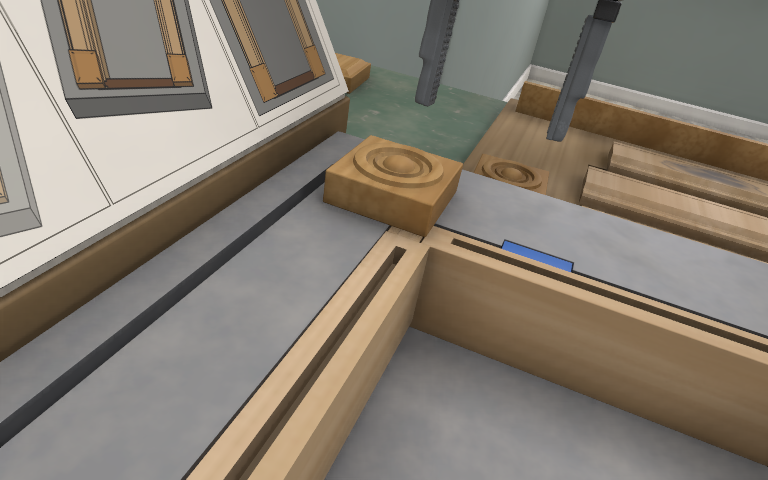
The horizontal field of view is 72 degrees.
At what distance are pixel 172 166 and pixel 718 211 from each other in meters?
0.44

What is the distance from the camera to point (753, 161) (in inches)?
22.73

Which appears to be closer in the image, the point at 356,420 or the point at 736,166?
the point at 356,420

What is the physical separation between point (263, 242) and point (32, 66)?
11.1 centimetres

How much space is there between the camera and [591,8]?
359.5cm

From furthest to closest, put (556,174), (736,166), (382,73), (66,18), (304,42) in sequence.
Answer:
(382,73) → (736,166) → (556,174) → (304,42) → (66,18)

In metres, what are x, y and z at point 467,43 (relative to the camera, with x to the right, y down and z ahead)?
(0.267, -0.628, 1.705)

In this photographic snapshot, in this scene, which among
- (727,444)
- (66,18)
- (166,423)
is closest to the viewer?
(166,423)

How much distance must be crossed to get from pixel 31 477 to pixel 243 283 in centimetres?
9.9

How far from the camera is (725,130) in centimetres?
360.2

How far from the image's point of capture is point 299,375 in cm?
18.8

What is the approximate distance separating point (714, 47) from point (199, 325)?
411.8cm

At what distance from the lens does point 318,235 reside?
0.858ft

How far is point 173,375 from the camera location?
179mm

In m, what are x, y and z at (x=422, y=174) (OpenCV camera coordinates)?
(0.021, -0.035, 0.289)

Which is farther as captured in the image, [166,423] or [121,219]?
[121,219]

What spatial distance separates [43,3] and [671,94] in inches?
163.27

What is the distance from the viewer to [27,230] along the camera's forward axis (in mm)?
179

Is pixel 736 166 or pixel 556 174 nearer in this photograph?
pixel 556 174

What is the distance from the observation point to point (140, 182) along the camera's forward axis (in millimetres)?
219

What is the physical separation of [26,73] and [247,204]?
112mm

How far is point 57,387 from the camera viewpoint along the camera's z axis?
0.17 metres

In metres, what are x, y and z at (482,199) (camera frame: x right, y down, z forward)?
(0.059, -0.024, 0.320)
